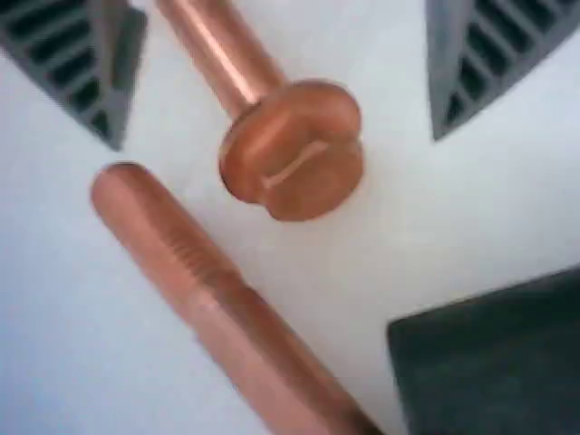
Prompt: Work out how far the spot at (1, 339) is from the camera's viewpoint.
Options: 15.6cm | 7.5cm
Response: 15.6cm

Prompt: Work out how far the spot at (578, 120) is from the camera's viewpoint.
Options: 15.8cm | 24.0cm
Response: 15.8cm

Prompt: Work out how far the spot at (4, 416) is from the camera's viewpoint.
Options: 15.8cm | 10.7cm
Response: 15.8cm

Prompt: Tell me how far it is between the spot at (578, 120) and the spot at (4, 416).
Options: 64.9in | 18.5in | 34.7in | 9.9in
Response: 9.9in

